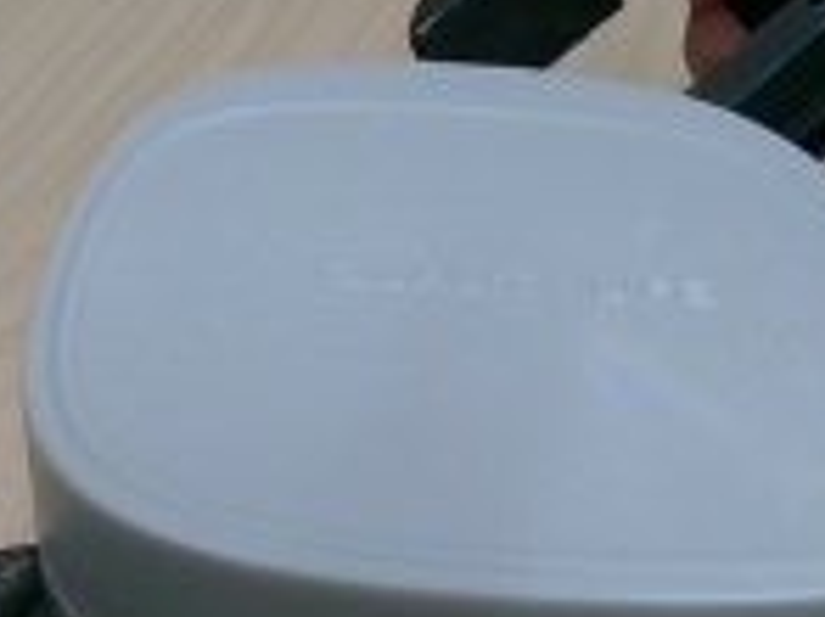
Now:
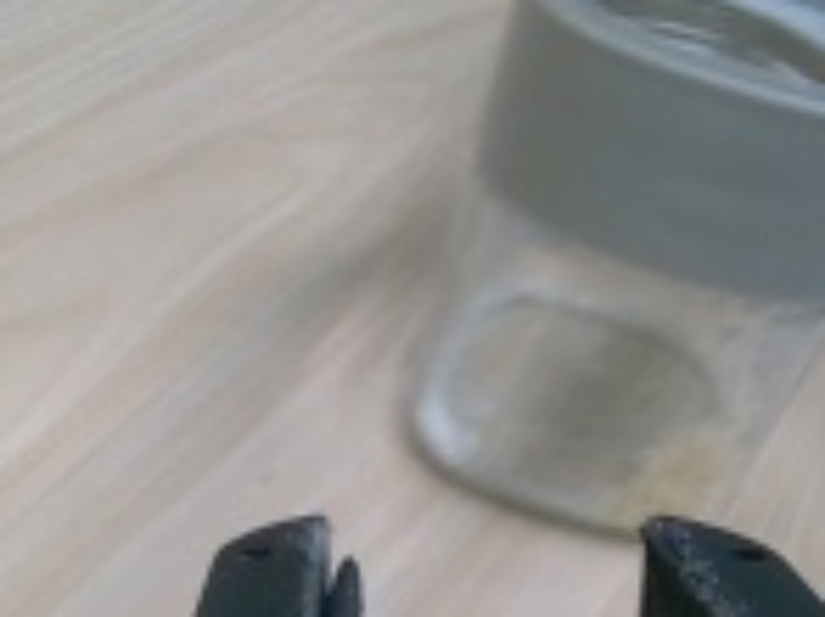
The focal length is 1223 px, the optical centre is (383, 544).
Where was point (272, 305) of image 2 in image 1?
out of view
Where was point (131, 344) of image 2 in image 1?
out of view
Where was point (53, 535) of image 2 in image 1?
out of view
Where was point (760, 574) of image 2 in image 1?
on the gripper
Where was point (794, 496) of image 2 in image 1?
out of view
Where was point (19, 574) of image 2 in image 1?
out of view
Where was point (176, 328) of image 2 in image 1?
out of view
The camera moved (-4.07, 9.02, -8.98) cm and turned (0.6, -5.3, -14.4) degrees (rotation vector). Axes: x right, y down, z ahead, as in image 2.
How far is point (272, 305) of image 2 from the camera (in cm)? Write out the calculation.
Match in image 1: out of view, so can't triangulate
Depth ≈ 28.2 cm
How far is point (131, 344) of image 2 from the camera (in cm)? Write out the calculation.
Match in image 1: out of view, so can't triangulate
Depth ≈ 26.6 cm
